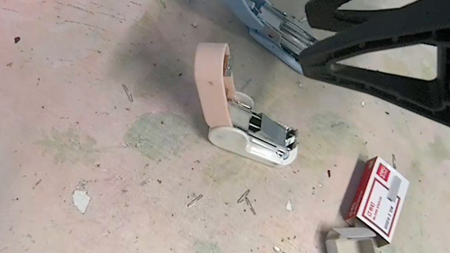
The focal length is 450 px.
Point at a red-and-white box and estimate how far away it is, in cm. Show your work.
Pixel: (380, 194)
Endpoints: (368, 228), (392, 166)
Size in pixels = sqrt((392 - 368)**2 + (228 - 166)**2) = 66 px
Actual size ~ 4.9 cm
Distance = focal length * actual size / size in pixels = 450 * 4.9 / 66 = 33.4 cm
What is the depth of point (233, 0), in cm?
31.3
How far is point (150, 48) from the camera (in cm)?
30.3
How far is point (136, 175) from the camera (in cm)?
26.9
